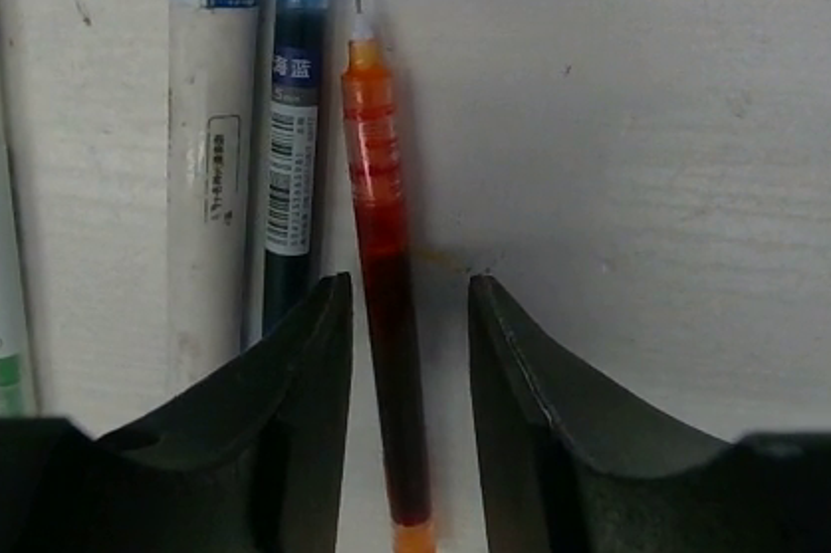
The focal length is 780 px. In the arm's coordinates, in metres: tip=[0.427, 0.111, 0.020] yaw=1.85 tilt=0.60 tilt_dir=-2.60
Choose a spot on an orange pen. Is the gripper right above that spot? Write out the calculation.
Orange pen: at (365, 80)
Spot straight below the gripper: (407, 254)
Offset right in the picture ≈ -0.007 m
Offset up in the picture ≈ 0.033 m
Picture right, in the arm's axes = (cos(yaw), sin(yaw)) = (cos(1.85), sin(1.85)) = (-0.276, 0.961)
Picture up, in the arm's axes = (-sin(yaw), cos(yaw)) = (-0.961, -0.276)
Move = offset right × picture right + offset up × picture up = -0.007 × (-0.276, 0.961) + 0.033 × (-0.961, -0.276) = (-0.030, -0.016) m
New position = tip + move = (0.427, 0.111) + (-0.030, -0.016) = (0.397, 0.095) m
Length of the move = √((-0.030)² + (-0.016)²) = 0.034 m
Lined up (within 0.02 m)? 0.034 ≥ 0.02, so no
